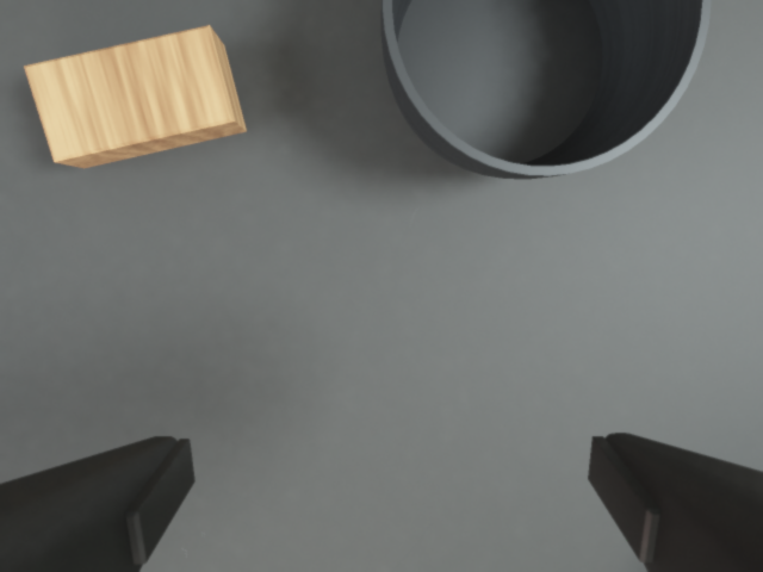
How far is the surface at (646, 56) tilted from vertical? 6°
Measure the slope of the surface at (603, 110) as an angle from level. 78°
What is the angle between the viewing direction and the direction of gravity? 8°
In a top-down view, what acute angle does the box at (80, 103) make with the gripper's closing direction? 12°
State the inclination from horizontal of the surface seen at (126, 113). 0°
